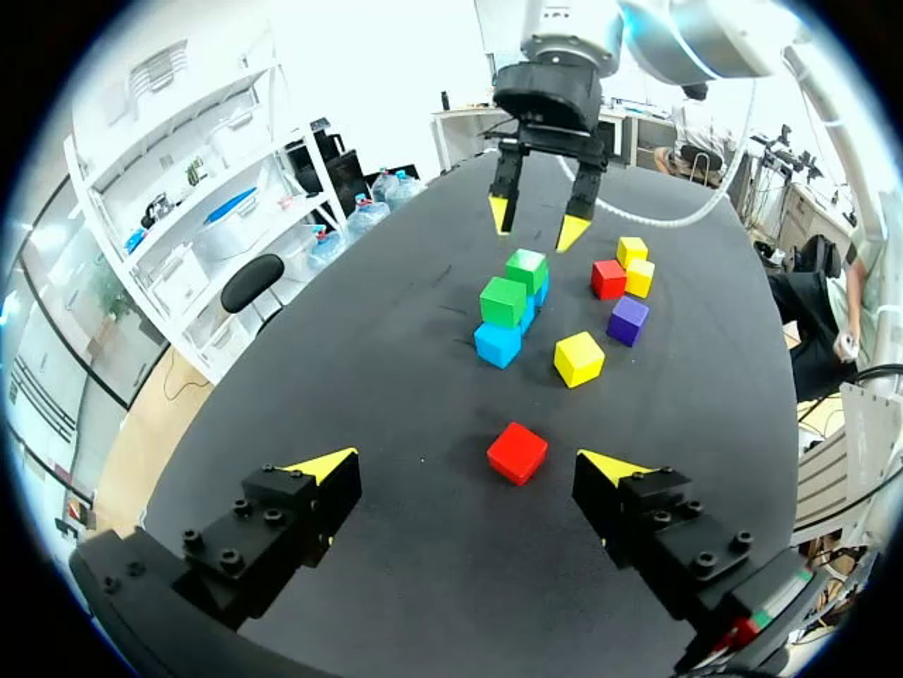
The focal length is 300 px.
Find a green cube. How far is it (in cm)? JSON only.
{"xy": [502, 300], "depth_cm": 23.5}
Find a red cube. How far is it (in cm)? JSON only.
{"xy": [515, 455], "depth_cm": 18.4}
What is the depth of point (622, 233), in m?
0.38
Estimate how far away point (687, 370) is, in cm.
22.4
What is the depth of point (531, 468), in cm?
17.8
